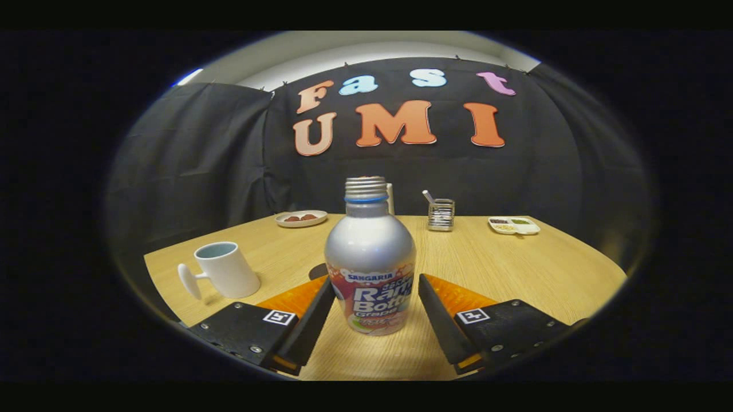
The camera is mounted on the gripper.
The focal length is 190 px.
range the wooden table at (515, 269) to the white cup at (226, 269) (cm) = 48.2
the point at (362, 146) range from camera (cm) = 86.1
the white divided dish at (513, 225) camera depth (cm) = 49.0
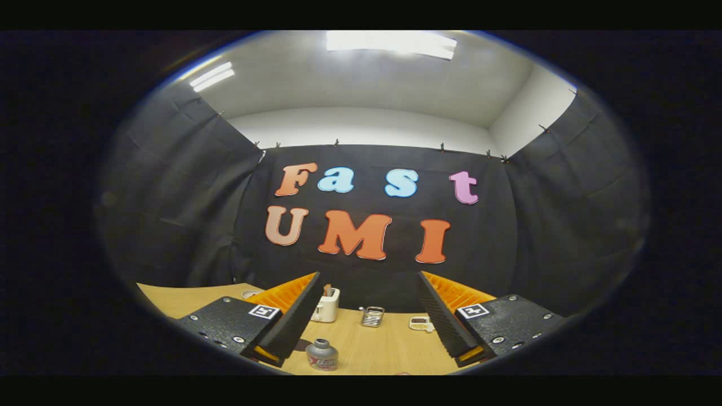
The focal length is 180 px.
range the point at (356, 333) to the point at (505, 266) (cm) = 96.2
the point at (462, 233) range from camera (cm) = 96.9
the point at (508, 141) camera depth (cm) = 158.8
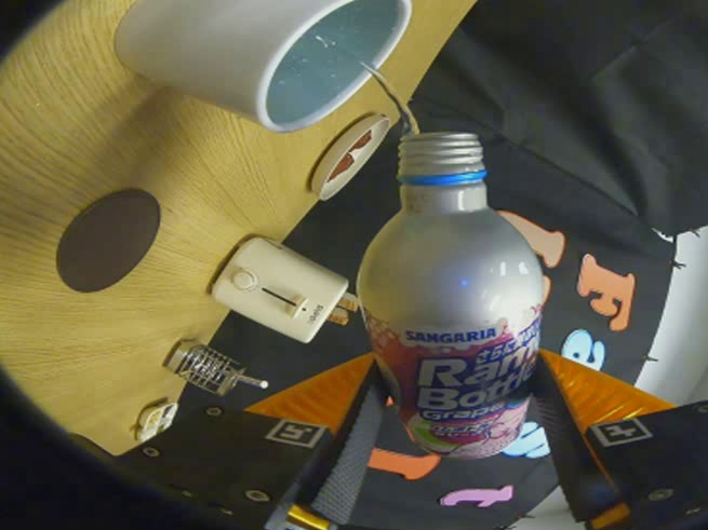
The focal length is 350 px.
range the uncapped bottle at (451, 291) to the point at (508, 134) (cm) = 91.4
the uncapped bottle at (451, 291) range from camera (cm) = 9.4
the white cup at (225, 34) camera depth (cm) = 7.5
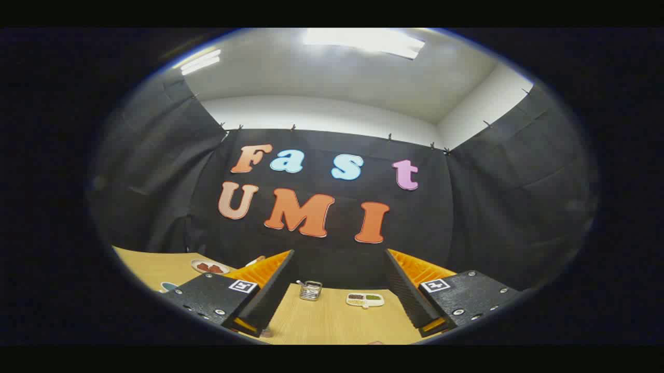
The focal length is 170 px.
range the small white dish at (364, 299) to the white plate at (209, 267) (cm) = 86.9
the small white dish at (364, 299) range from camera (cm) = 72.4
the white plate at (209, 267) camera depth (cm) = 64.8
